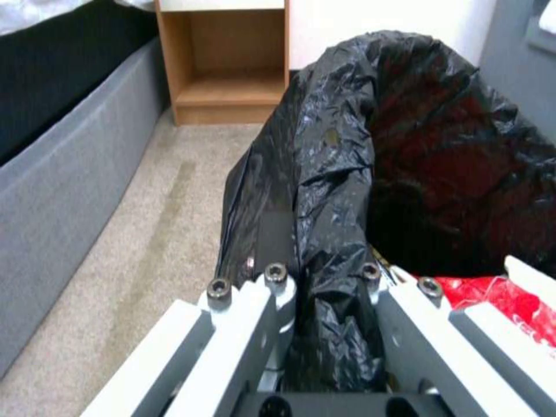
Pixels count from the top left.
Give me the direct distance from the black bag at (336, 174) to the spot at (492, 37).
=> 138.4 centimetres
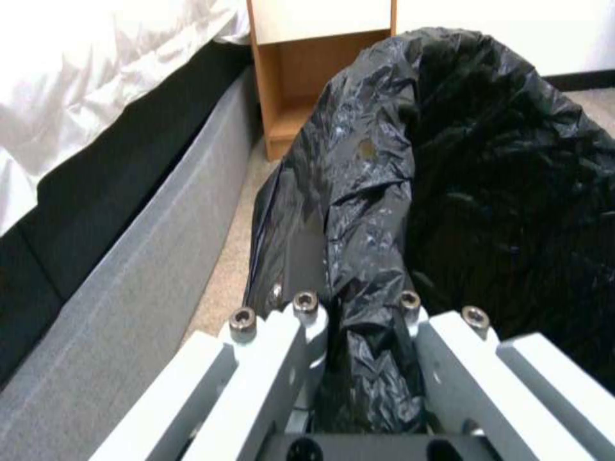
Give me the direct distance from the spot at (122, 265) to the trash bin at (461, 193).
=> 45.4 centimetres
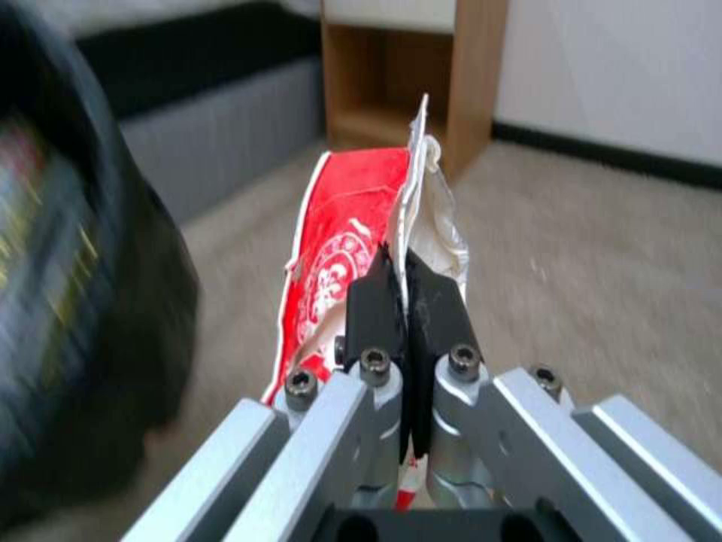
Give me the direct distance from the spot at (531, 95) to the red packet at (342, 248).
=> 105.7 centimetres
